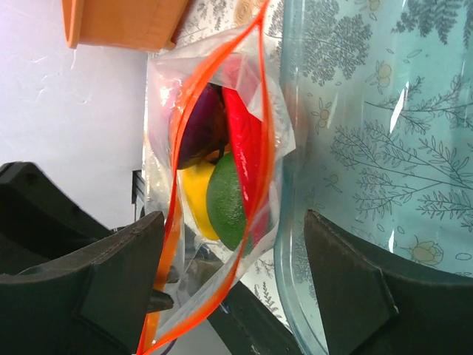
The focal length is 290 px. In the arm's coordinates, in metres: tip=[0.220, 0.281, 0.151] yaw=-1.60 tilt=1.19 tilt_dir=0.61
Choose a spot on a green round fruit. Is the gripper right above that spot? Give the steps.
Green round fruit: at (225, 211)
Going straight down, the gripper lands at: (380, 202)
Offset right in the picture ≈ -0.067 m
Offset up in the picture ≈ -0.007 m
Picture right, in the arm's axes = (cos(yaw), sin(yaw)) = (cos(-1.60), sin(-1.60)) = (-0.029, -1.000)
Picture up, in the arm's axes = (-sin(yaw), cos(yaw)) = (1.000, -0.029)
Move = offset right × picture right + offset up × picture up = -0.067 × (-0.029, -1.000) + (-0.007) × (1.000, -0.029) = (-0.005, 0.067) m
Target = tip + move = (0.220, 0.281) + (-0.005, 0.067) = (0.215, 0.348) m
Distance to move = √((-0.005)² + 0.067²) = 0.067 m
Lined up (within 0.02 m)? 0.067 ≥ 0.02, so no
